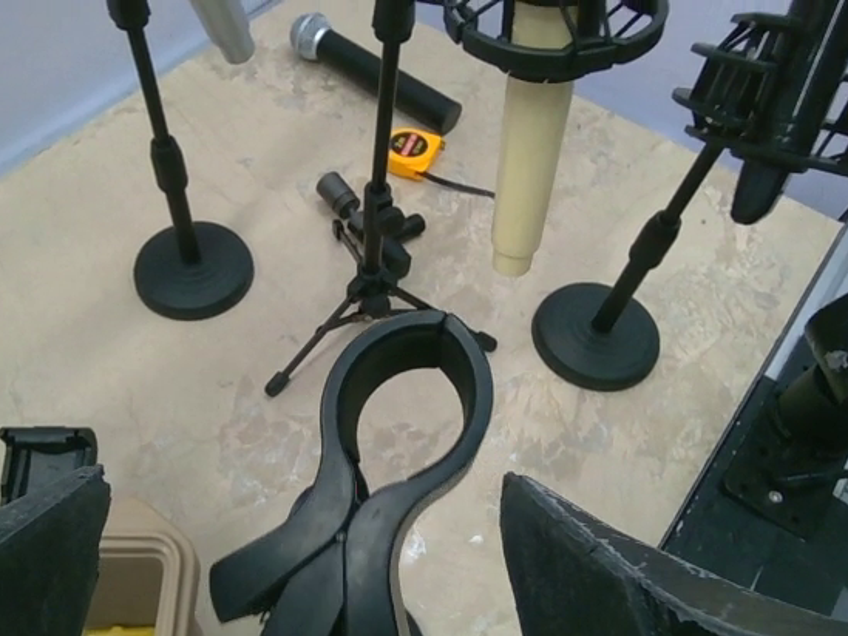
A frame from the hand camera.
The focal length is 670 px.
Q1. Which side of the fingers is the cream microphone at (536, 101) on, and how far over?
A1. right 0.105 m

Q2. How far should I advance the hand so its fingertips are level with the cream microphone at (536, 101)?
A2. about 0.237 m

